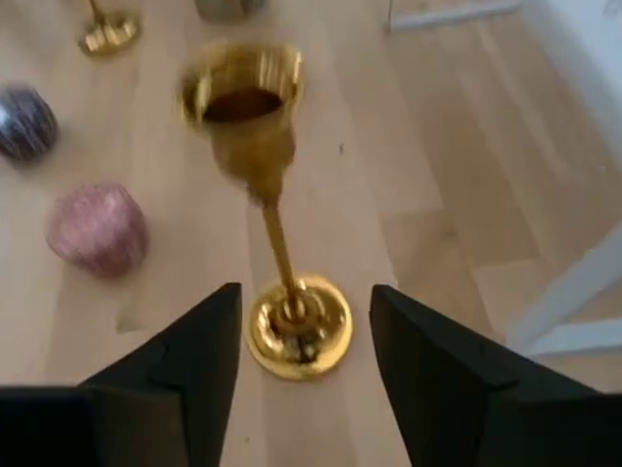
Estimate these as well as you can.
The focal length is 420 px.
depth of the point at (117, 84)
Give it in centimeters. Somewhere near 38.7 cm.
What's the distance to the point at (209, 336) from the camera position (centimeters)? Roughly 7.3 cm from the viewpoint.
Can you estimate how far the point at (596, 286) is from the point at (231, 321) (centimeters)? About 14.9 cm, straight-line.
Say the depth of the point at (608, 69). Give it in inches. It's roughly 5.7 in from the lens.
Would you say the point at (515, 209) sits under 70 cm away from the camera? yes
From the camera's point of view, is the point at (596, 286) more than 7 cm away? yes
